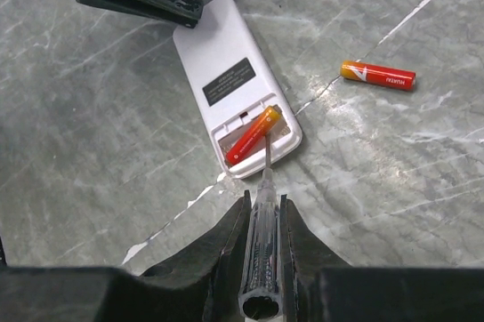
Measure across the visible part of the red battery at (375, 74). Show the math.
Actual span ≈ 4.3 cm
Edges: (341, 69), (415, 82)
Apparent span = √((415 - 341)² + (82 - 69)²) = 75 px
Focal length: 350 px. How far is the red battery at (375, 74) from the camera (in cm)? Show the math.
Depth = focal length · actual span / apparent span = 350 · 4.3 / 75 = 20.1 cm
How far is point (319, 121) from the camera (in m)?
0.22
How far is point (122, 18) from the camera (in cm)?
31.3
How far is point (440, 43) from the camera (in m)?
0.20
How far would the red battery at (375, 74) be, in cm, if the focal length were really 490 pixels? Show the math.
Depth = focal length · actual span / apparent span = 490 · 4.3 / 75 = 28.1 cm
